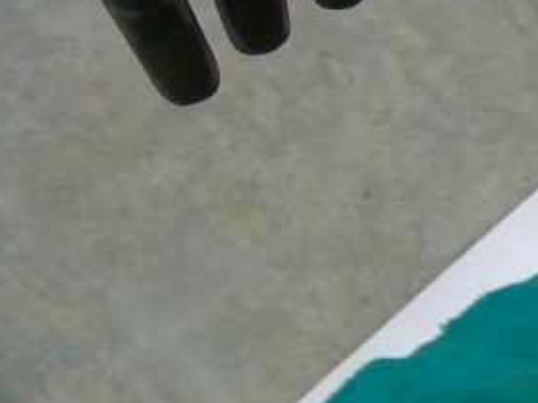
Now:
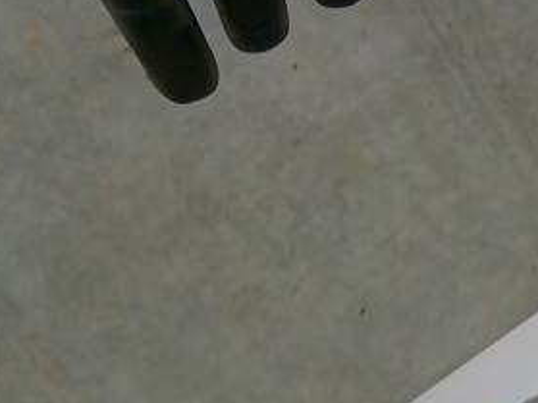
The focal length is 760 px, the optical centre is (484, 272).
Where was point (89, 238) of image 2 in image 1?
[61, 145]
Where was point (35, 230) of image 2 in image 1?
[1, 142]
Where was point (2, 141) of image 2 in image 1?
out of view
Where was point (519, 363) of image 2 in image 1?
out of view
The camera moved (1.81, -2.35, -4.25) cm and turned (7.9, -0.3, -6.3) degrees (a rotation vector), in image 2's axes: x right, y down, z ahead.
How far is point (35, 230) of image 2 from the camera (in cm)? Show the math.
Same point in image 1: (1, 142)
Lens distortion: too large to triangulate
Estimated depth ≈ 63.6 cm
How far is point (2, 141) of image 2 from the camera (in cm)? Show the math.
Same point in image 1: out of view, so can't triangulate
Estimated depth ≈ 62.2 cm
